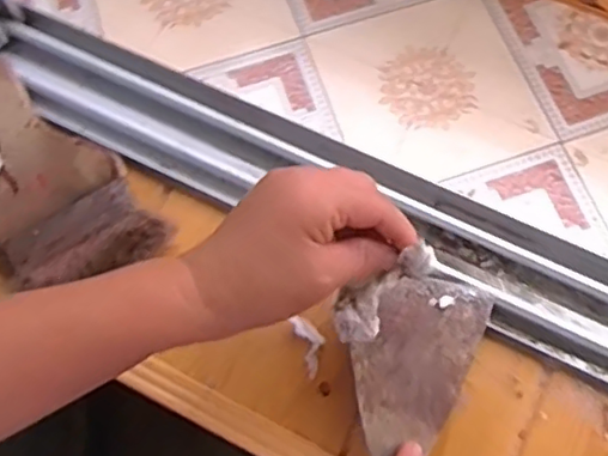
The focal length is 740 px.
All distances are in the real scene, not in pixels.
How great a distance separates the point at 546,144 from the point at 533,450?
1112 millimetres

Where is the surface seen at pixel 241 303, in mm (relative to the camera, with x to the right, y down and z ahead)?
(-31, 36, 377)

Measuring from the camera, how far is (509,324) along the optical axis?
477 mm

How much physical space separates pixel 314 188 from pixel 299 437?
0.175 m

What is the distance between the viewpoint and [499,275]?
1.621 ft

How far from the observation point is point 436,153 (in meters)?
1.479

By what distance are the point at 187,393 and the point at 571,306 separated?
0.250 meters

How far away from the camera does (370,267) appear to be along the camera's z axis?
40.1cm

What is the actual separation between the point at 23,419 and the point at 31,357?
0.133ft

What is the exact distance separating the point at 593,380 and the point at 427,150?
105.8 cm

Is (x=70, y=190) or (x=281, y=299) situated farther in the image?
(x=70, y=190)

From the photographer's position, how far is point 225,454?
124.2 cm

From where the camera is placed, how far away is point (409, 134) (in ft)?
4.922

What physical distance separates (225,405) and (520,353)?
0.185 m

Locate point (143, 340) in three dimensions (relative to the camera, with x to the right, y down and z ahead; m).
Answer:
(-0.080, 0.054, 0.386)

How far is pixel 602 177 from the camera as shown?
56.72 inches

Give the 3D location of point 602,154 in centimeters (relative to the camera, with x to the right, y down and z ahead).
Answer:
(60.0, -14.9, 145.5)

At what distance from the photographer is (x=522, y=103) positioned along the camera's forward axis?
150.0cm

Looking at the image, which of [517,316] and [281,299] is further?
[517,316]

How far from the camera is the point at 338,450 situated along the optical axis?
471 mm
